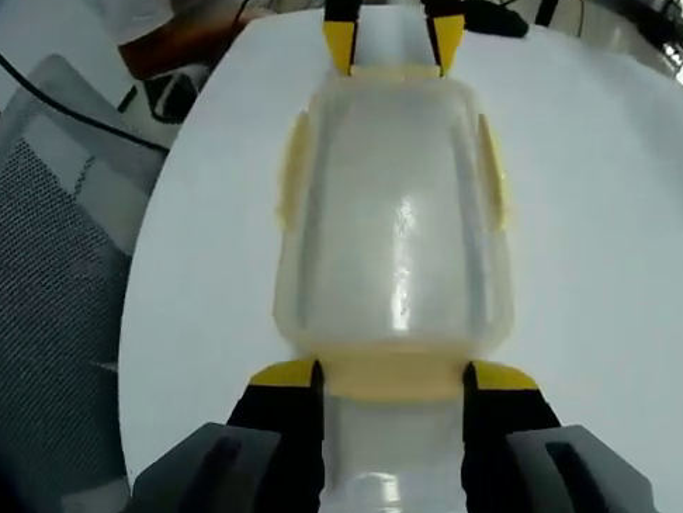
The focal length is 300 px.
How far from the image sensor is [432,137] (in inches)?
6.19

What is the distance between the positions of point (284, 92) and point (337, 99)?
0.092 m

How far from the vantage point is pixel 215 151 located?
22.4 cm

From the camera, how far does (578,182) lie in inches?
6.67

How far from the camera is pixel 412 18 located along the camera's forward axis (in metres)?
0.271

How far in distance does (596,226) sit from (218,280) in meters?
0.267

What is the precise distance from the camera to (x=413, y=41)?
24.9 cm

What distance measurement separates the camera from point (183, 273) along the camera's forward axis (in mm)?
189

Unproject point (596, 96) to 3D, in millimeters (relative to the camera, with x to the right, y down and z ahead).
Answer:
(274, -174, 199)

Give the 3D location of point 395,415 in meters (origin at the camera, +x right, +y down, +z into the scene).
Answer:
(0.026, 0.086, 0.142)

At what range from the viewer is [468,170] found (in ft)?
0.484

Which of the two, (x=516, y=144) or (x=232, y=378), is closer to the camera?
(x=232, y=378)

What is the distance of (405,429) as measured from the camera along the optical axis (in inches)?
5.46

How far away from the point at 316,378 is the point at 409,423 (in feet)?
0.249

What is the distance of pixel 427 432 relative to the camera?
0.446ft

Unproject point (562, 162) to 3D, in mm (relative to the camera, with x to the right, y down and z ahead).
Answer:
(172, -72, 177)

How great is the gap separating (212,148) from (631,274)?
1.145 feet

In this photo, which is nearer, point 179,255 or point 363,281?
point 363,281

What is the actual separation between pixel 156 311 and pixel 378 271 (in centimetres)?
16.2

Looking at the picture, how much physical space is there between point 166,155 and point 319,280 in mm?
211

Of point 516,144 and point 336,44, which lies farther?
point 516,144

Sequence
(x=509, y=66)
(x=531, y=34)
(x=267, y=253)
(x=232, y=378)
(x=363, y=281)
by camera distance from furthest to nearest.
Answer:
(x=531, y=34) > (x=509, y=66) > (x=267, y=253) > (x=232, y=378) > (x=363, y=281)

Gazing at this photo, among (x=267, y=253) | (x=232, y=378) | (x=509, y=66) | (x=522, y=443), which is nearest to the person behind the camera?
(x=522, y=443)
